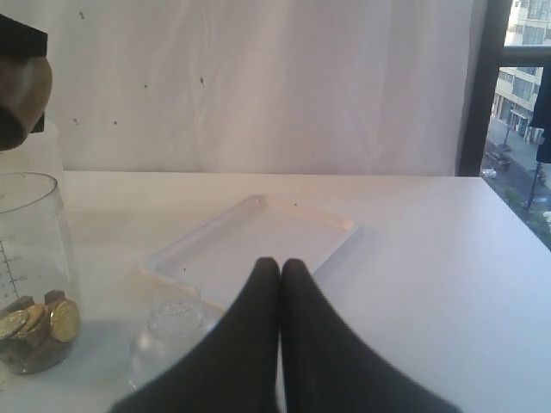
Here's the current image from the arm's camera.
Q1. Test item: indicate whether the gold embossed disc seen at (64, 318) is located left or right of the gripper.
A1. Left, as far as I can tell.

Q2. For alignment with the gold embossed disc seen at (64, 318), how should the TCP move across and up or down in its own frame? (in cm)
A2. Shift 17.5 centimeters to the left and 15.4 centimeters down.

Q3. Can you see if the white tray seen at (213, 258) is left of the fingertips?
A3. Yes

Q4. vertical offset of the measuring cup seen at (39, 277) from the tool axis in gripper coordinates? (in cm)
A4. The TCP, moving up or down in the gripper frame to center on the measuring cup seen at (39, 277), needs to go 10.9 centimeters down.

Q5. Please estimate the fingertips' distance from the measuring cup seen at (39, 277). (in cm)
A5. 28.6 centimeters.

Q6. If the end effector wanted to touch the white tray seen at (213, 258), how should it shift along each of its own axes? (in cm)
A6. In the gripper's own frame, the offset from the fingertips to the white tray seen at (213, 258) is 7.1 centimeters to the left, 18.4 centimeters down and 34.8 centimeters forward.

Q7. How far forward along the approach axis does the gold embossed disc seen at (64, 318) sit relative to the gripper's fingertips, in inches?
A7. 7.8 inches from the fingertips.

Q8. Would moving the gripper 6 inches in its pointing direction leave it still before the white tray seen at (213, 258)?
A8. Yes

